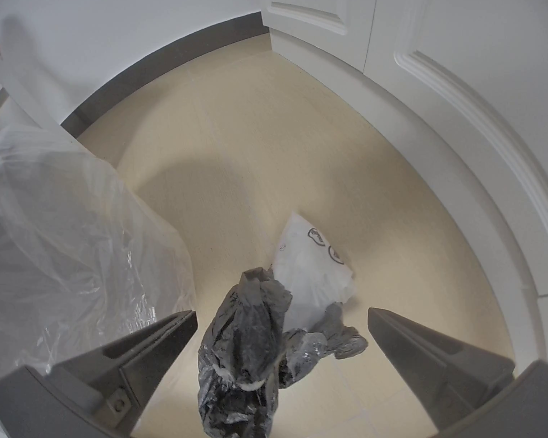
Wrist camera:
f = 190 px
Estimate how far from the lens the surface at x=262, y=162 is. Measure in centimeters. 29.7 cm
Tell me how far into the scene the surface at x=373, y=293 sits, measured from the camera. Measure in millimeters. 203 mm
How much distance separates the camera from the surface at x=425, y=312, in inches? 7.1 in
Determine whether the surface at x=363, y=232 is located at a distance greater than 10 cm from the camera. Yes
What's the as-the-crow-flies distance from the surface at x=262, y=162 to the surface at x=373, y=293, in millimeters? 249 mm
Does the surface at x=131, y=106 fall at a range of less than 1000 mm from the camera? Yes
